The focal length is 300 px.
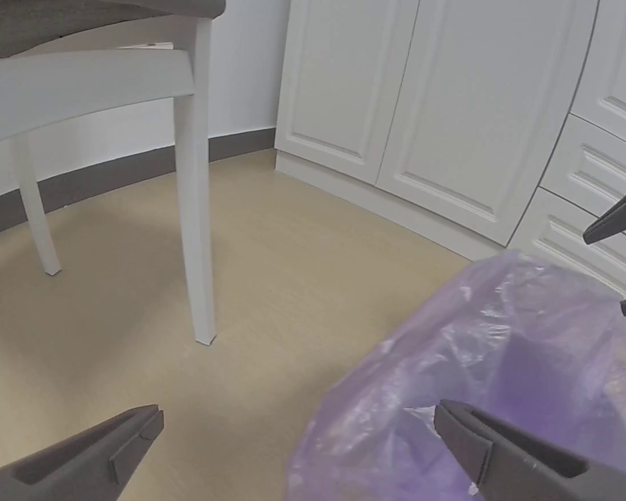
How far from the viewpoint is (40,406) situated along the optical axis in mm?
272

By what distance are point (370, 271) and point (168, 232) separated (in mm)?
477

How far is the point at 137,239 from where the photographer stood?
608 mm

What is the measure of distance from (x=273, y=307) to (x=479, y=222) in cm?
57.1

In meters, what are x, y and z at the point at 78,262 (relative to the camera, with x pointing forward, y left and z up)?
(0.510, 0.487, -0.021)

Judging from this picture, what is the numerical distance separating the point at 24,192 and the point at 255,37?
93.7 centimetres

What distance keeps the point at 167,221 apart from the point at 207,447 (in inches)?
21.80

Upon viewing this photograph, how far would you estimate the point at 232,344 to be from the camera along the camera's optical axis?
1.437 ft

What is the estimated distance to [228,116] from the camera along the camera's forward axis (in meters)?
1.03

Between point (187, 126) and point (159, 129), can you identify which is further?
point (159, 129)

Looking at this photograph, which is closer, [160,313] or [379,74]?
[160,313]

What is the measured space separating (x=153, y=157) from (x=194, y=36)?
0.78 m

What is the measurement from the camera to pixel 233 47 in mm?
898

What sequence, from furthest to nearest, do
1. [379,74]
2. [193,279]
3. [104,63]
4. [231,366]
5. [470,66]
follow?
[379,74] → [470,66] → [231,366] → [193,279] → [104,63]

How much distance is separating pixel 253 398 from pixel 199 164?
30.4cm

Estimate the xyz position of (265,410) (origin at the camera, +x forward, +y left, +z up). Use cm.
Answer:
(36.1, 6.1, -21.3)

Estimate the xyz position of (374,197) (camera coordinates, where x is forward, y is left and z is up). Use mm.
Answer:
(896, -187, 162)

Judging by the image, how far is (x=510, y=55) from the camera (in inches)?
20.71

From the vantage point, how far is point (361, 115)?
80.2cm

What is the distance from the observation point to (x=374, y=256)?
718 mm

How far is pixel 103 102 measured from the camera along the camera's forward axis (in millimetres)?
146

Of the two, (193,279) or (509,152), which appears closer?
(193,279)

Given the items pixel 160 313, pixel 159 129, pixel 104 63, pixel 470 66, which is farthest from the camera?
pixel 159 129
